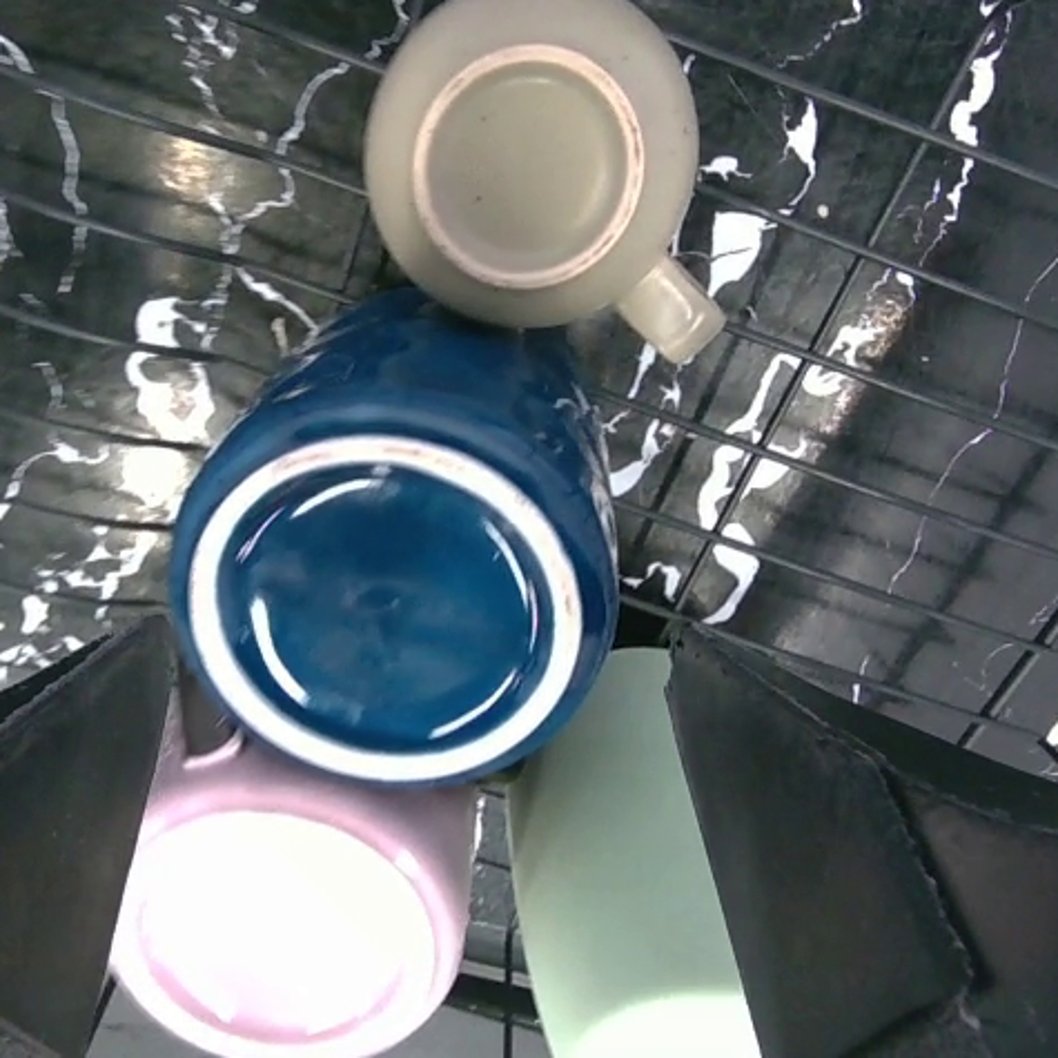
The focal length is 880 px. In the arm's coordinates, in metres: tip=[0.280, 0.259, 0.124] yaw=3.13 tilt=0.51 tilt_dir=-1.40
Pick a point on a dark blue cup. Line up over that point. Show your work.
Dark blue cup: at (397, 546)
Where the gripper would land: (417, 624)
Error right in the image ~ -0.003 m
Error up in the image ~ 0.015 m
Image right, in the arm's axes = (cos(yaw), sin(yaw)) = (cos(3.13), sin(3.13)) = (-1.000, 0.012)
Image up, in the arm's axes = (-sin(yaw), cos(yaw)) = (-0.012, -1.000)
Move = error right * image right + error up * image up = -0.003 * (-1.000, 0.012) + 0.015 * (-0.012, -1.000) = (0.003, -0.015) m
Goal = tip + move = (0.280, 0.259) + (0.003, -0.015) = (0.283, 0.244) m
Length of the move = sqrt(0.003**2 + (-0.015)**2) = 0.015 m
Already lined up (within 0.02 m)? 0.015 < 0.02, so yes
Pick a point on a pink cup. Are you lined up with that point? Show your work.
Pink cup: at (292, 918)
Where the gripper would land: (417, 624)
Error right in the image ~ -0.026 m
Error up in the image ~ -0.069 m
Image right, in the arm's axes = (cos(yaw), sin(yaw)) = (cos(3.13), sin(3.13)) = (-1.000, 0.012)
Image up, in the arm's axes = (-sin(yaw), cos(yaw)) = (-0.012, -1.000)
Move = error right * image right + error up * image up = -0.026 * (-1.000, 0.012) + (-0.069) * (-0.012, -1.000) = (0.027, 0.069) m
Goal = tip + move = (0.280, 0.259) + (0.027, 0.069) = (0.307, 0.328) m
Length of the move = sqrt(0.027**2 + 0.069**2) = 0.074 m
Lined up (within 0.02 m)? 0.074 >= 0.02, so no
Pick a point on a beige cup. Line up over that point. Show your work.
Beige cup: at (531, 134)
Where the gripper would land: (417, 624)
Error right in the image ~ 0.018 m
Error up in the image ~ 0.081 m
Image right, in the arm's axes = (cos(yaw), sin(yaw)) = (cos(3.13), sin(3.13)) = (-1.000, 0.012)
Image up, in the arm's axes = (-sin(yaw), cos(yaw)) = (-0.012, -1.000)
Move = error right * image right + error up * image up = 0.018 * (-1.000, 0.012) + 0.081 * (-0.012, -1.000) = (-0.019, -0.081) m
Goal = tip + move = (0.280, 0.259) + (-0.019, -0.081) = (0.261, 0.178) m
Length of the move = sqrt((-0.019)**2 + (-0.081)**2) = 0.083 m
Already lined up (within 0.02 m)? 0.083 >= 0.02, so no
